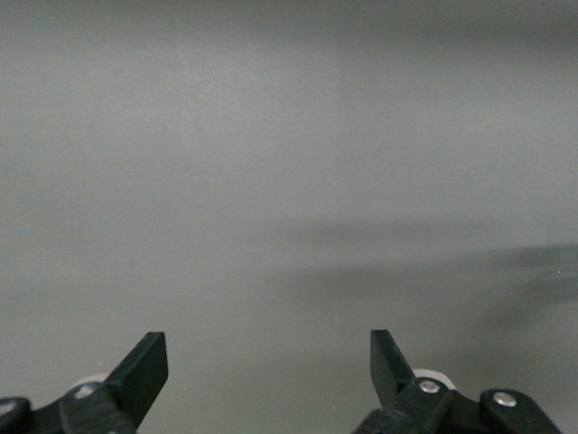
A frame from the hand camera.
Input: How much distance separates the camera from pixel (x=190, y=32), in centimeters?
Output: 46.5cm
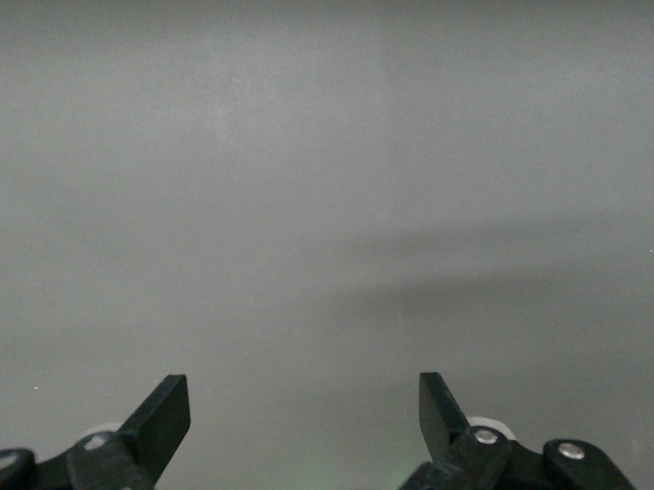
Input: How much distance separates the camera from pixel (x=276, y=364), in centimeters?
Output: 59.5cm
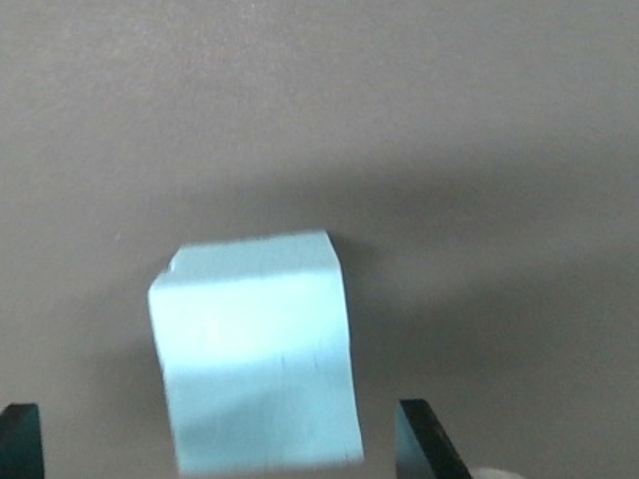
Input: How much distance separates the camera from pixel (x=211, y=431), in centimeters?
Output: 18.3cm
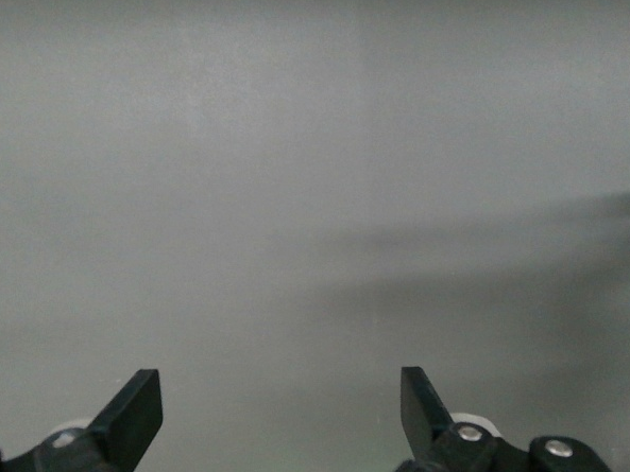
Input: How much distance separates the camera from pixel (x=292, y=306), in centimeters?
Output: 57.1cm
